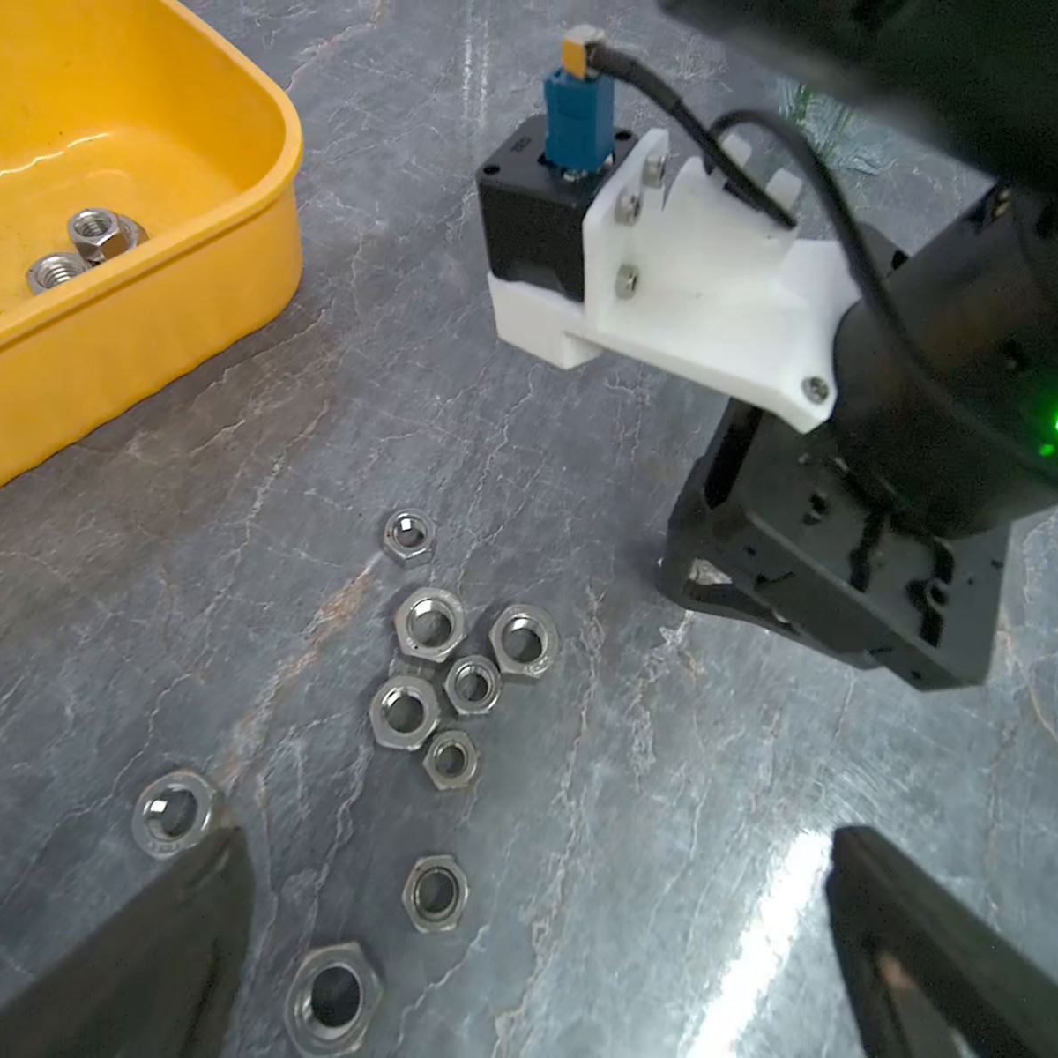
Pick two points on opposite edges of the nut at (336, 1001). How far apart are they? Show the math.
Physical size ≈ 2.4 cm
Edges: (291, 983), (372, 1016)
Size in the image = √((372 − 291)² + (1016 − 983)²) = 87 px
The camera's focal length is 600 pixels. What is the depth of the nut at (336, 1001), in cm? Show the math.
Distance from the camera = focal length × physical size / size in the image = 600 × 2.4 / 87 = 16.6 cm
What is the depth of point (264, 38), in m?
0.353
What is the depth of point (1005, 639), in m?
0.252
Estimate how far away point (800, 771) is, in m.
0.215
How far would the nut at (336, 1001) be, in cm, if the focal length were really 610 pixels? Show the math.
Distance from the camera = focal length × physical size / size in the image = 610 × 2.4 / 87 = 16.8 cm
